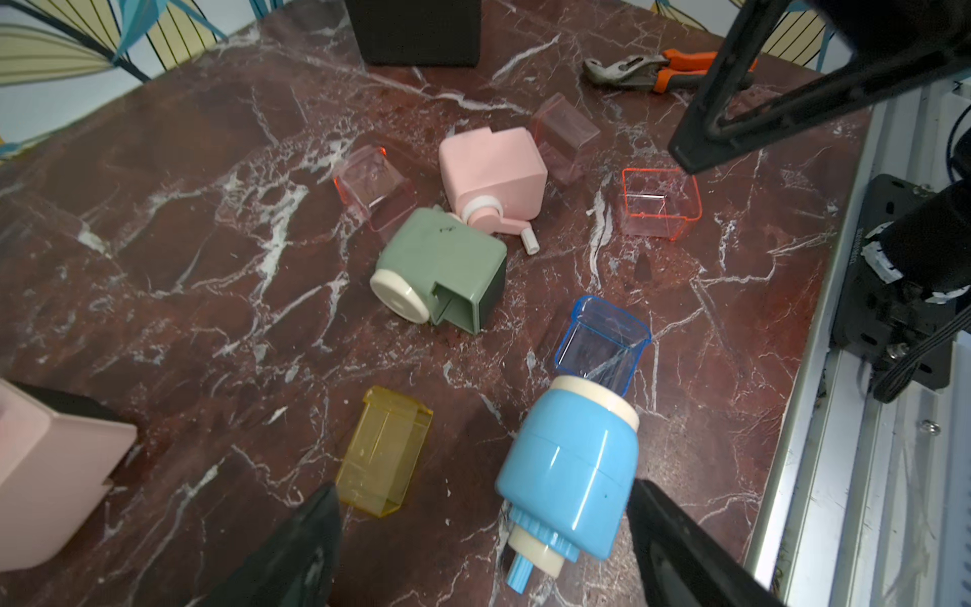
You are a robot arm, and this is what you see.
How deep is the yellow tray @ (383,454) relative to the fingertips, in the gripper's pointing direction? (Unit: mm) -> 71
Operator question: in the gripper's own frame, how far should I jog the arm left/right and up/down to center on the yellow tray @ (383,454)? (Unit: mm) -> left by 57, down by 69
